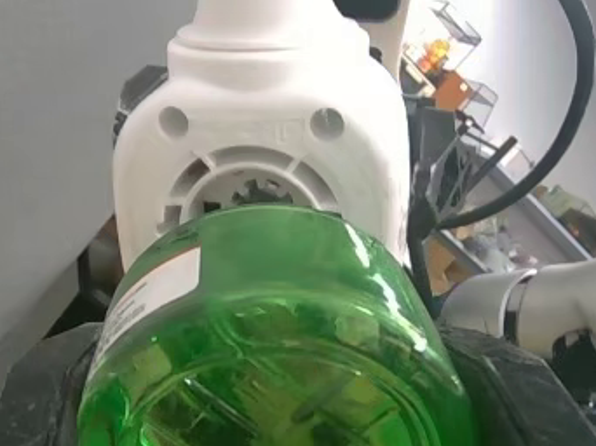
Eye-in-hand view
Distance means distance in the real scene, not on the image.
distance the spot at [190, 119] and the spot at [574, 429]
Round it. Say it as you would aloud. seven centimetres
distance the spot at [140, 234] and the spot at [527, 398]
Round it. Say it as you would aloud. seven centimetres
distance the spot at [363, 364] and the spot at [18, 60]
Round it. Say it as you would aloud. seventy-four centimetres
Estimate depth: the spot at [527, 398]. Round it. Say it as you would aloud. eight centimetres
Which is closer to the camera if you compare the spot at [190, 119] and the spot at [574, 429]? the spot at [574, 429]
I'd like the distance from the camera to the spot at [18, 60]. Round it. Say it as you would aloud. seventy-two centimetres
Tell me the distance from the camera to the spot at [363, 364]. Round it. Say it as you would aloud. seven centimetres
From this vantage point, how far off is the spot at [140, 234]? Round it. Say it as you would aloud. thirteen centimetres
